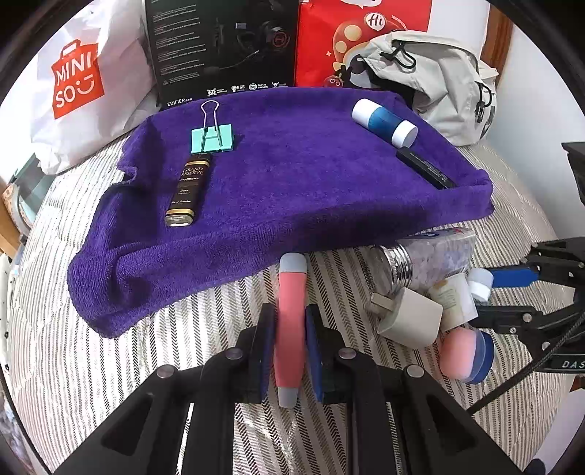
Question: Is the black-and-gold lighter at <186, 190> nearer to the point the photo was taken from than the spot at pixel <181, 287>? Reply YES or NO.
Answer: NO

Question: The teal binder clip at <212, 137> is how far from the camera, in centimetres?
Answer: 18.8cm or so.

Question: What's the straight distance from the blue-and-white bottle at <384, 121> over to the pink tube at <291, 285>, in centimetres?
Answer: That's roughly 21.0cm.

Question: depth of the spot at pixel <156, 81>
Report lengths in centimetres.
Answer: It's about 21.2cm away.

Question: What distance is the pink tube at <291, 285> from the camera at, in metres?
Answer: 0.126m or so.

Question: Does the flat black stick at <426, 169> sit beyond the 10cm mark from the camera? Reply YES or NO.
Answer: YES

